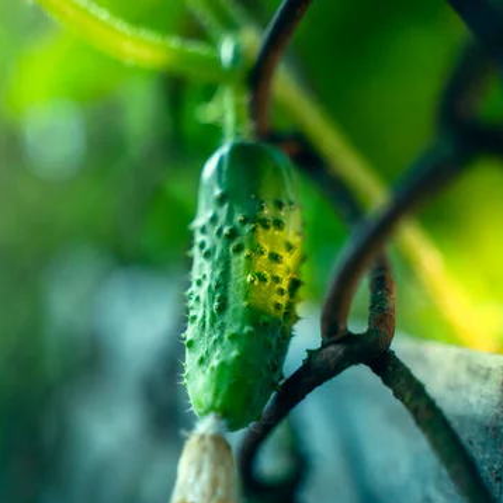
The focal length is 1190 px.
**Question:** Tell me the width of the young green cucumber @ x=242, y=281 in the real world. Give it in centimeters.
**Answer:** around 2.5 cm

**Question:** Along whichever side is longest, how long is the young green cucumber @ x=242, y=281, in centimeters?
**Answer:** around 6.7 cm

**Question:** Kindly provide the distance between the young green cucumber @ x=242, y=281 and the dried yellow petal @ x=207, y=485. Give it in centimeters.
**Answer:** around 4.9 cm

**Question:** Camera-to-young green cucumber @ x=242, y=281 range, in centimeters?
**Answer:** around 27.5 cm

